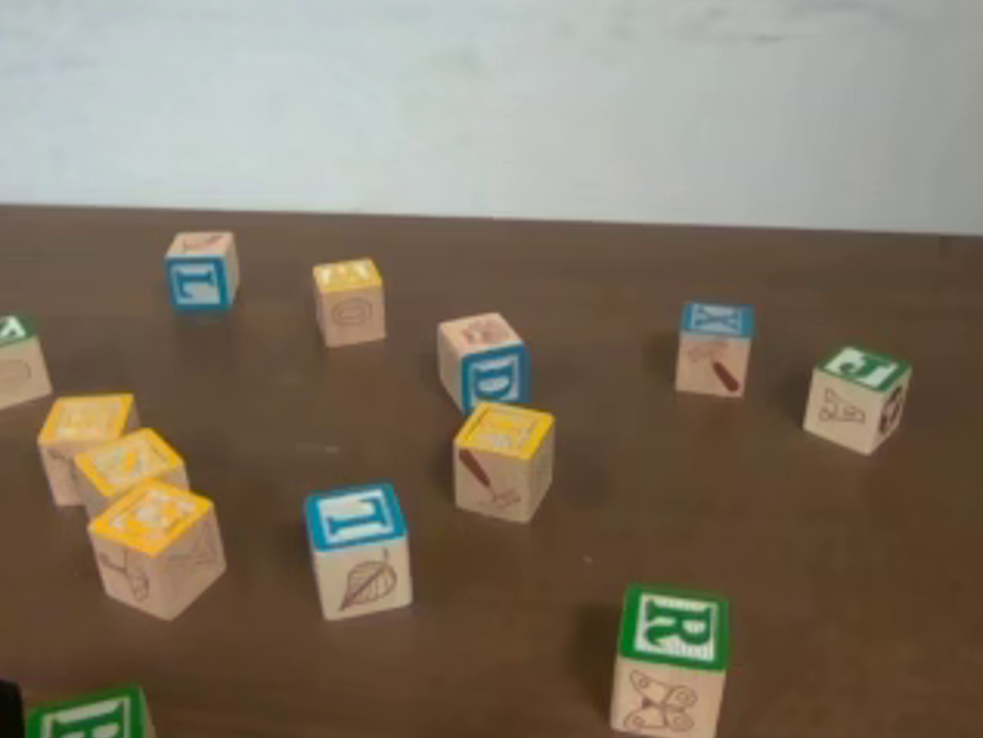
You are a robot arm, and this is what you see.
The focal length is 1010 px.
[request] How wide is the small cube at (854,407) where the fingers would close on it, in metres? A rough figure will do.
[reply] roughly 0.04 m
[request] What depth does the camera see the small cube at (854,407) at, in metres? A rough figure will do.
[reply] roughly 0.41 m
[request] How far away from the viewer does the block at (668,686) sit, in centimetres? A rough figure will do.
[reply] roughly 28 cm
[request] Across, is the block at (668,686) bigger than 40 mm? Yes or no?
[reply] no
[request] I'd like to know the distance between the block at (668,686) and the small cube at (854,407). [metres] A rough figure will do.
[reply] roughly 0.18 m
